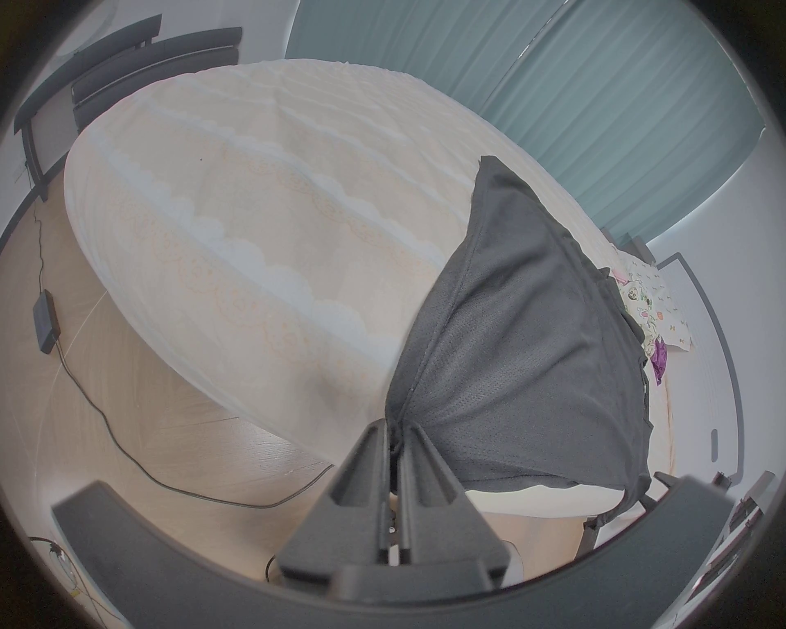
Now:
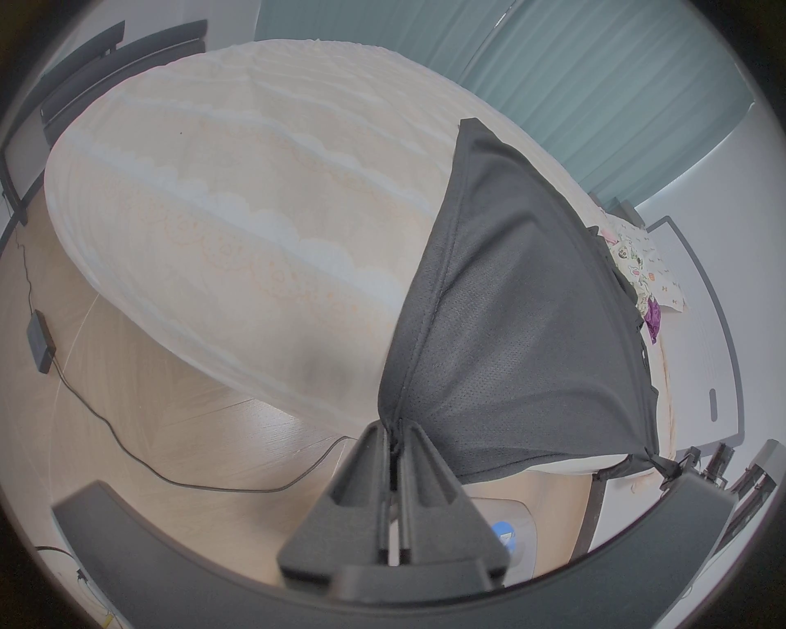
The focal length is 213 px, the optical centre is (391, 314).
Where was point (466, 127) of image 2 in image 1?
[485, 164]
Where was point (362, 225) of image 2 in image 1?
[376, 286]
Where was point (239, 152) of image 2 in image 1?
[257, 192]
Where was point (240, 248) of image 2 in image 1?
[253, 305]
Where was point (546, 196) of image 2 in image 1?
[560, 242]
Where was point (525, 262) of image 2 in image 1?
[534, 320]
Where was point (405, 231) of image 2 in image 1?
[418, 292]
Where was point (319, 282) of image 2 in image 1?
[330, 348]
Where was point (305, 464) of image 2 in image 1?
[296, 485]
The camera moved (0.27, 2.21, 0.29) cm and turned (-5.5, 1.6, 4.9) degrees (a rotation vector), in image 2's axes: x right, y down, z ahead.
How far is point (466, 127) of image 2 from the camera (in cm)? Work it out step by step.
Same point in image 1: (485, 164)
Lens distortion: too large to triangulate
Estimated depth ≈ 23.5 cm
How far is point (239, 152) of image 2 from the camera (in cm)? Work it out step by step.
Same point in image 1: (257, 192)
Lens distortion: too large to triangulate
Estimated depth ≈ 8.9 cm
